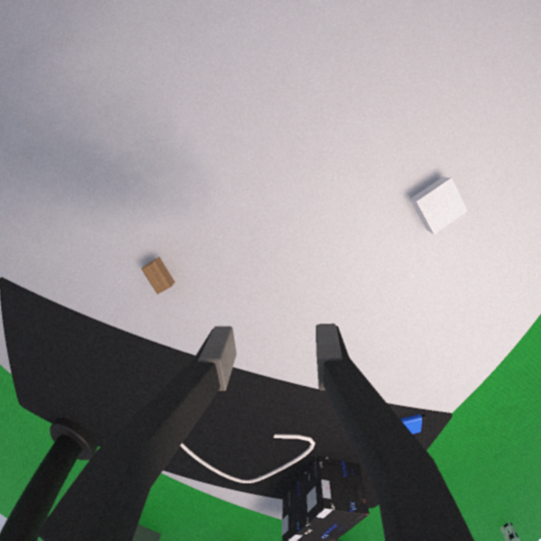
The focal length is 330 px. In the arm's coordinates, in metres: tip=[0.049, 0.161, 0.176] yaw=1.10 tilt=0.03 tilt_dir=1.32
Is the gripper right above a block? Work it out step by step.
Block: pixel (158, 276)
Where the gripper would land: (282, 243)
Error right in the picture ≈ -0.127 m
Error up in the picture ≈ -0.021 m
Picture right, in the arm's axes = (cos(yaw), sin(yaw)) = (cos(1.10), sin(1.10)) = (0.454, 0.891)
Picture up, in the arm's axes = (-sin(yaw), cos(yaw)) = (-0.891, 0.454)
Move = error right · picture right + error up · picture up = -0.127 · (0.454, 0.891) + (-0.021) · (-0.891, 0.454) = (-0.039, -0.123) m
Goal = tip + move = (0.049, 0.161) + (-0.039, -0.123) = (0.010, 0.038) m
Length of the move = √((-0.039)² + (-0.123)²) = 0.129 m
Lined up (within 0.02 m)? 0.129 ≥ 0.02, so no
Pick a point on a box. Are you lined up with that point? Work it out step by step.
Box: pixel (325, 502)
Where the gripper would land: (282, 243)
Error right in the picture ≈ 0.037 m
Error up in the picture ≈ -0.317 m
Picture right, in the arm's axes = (cos(yaw), sin(yaw)) = (cos(1.10), sin(1.10)) = (0.454, 0.891)
Picture up, in the arm's axes = (-sin(yaw), cos(yaw)) = (-0.891, 0.454)
Move = error right · picture right + error up · picture up = 0.037 · (0.454, 0.891) + (-0.317) · (-0.891, 0.454) = (0.299, -0.111) m
Goal = tip + move = (0.049, 0.161) + (0.299, -0.111) = (0.348, 0.050) m
Length of the move = √(0.299² + (-0.111)²) = 0.319 m
Lined up (within 0.02 m)? 0.319 ≥ 0.02, so no
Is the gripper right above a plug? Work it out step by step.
Plug: pixel (415, 423)
Where the gripper would land: (282, 243)
Error right in the picture ≈ 0.167 m
Error up in the picture ≈ -0.255 m
Picture right, in the arm's axes = (cos(yaw), sin(yaw)) = (cos(1.10), sin(1.10)) = (0.454, 0.891)
Picture up, in the arm's axes = (-sin(yaw), cos(yaw)) = (-0.891, 0.454)
Move = error right · picture right + error up · picture up = 0.167 · (0.454, 0.891) + (-0.255) · (-0.891, 0.454) = (0.303, 0.033) m
Goal = tip + move = (0.049, 0.161) + (0.303, 0.033) = (0.352, 0.194) m
Length of the move = √(0.303² + 0.033²) = 0.305 m
Lined up (within 0.02 m)? 0.305 ≥ 0.02, so no
